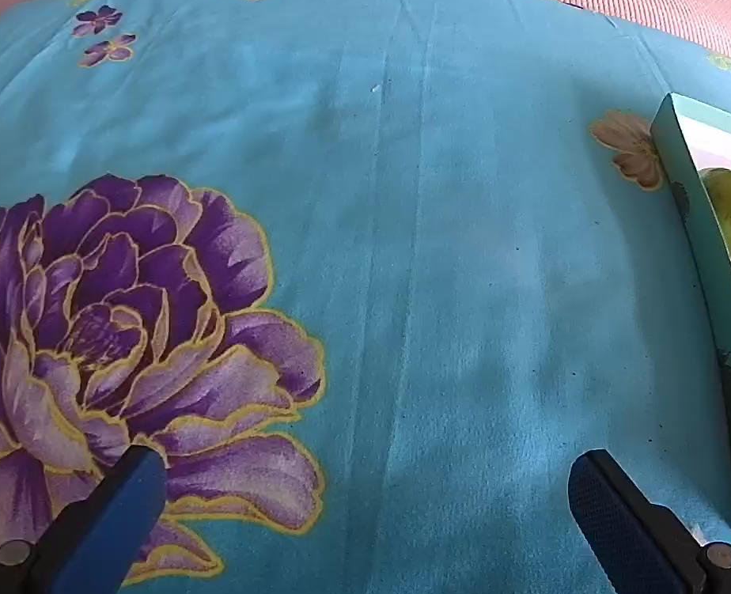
> Out of pixel (562, 238) and pixel (721, 459), which is closer in?
pixel (721, 459)
> am i right that pixel (539, 495) is further from camera than pixel (415, 28)
nope
> the depth at pixel (376, 298)? (Unit: millimetres) Leave out the unit.
172
> Pixel (342, 494) is how far from the camera? (Unit: millimetres) Leave out the unit.
135
> How far from pixel (244, 413) is pixel (721, 459)? (Unit: millimetres) Leave out the unit.
178
> Say the depth of pixel (244, 413). (Unit: millimetres) Leave out the unit.
147
